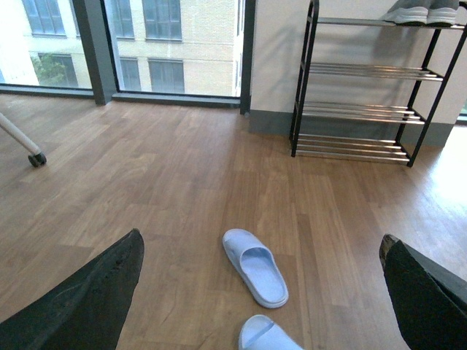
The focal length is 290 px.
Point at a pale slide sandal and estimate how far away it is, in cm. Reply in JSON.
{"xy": [252, 259], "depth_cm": 71.4}
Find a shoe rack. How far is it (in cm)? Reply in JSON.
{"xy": [372, 149], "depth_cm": 131.8}
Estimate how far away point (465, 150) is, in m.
1.357
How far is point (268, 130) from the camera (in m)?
1.436
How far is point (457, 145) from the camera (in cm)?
140.7
